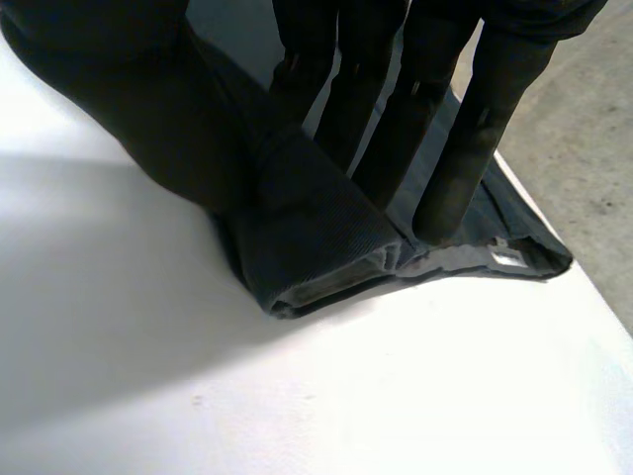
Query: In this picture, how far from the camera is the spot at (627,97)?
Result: ~53.7 centimeters.
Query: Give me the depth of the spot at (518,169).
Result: ~63.2 centimeters.
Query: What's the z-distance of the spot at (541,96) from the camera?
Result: ~60.5 centimeters.
